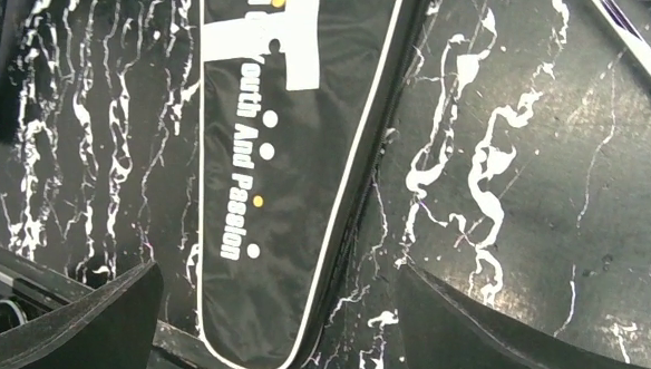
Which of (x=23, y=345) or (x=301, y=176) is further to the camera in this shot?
(x=301, y=176)

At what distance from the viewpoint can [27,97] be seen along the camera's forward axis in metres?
0.51

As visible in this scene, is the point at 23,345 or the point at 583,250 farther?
the point at 583,250

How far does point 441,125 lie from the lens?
1.062 ft

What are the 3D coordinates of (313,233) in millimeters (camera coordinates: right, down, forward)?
(-9, 35, 345)

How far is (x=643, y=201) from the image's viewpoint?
0.917 feet

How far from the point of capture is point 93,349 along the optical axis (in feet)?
0.30

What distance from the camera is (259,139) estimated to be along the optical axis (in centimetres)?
36.7

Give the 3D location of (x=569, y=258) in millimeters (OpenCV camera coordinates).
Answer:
(143, 44, 295)

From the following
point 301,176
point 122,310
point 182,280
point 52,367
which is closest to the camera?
point 52,367

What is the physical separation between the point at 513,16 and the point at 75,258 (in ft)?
1.48

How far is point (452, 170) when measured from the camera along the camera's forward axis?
1.055 feet

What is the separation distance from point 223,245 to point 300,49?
0.530ft

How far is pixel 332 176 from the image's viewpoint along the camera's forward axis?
1.116 feet

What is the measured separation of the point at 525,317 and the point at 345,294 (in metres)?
0.12

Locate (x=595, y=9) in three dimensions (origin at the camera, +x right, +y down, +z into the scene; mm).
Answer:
(150, -97, 287)

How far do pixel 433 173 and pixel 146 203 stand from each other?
26.2 centimetres

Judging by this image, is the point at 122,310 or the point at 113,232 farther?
the point at 113,232

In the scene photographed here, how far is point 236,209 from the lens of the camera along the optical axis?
377 mm

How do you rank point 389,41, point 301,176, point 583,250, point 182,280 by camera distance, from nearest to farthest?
point 583,250, point 389,41, point 301,176, point 182,280

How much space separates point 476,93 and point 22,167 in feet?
1.58

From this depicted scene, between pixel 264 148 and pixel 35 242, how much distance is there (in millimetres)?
329

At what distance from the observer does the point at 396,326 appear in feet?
1.11
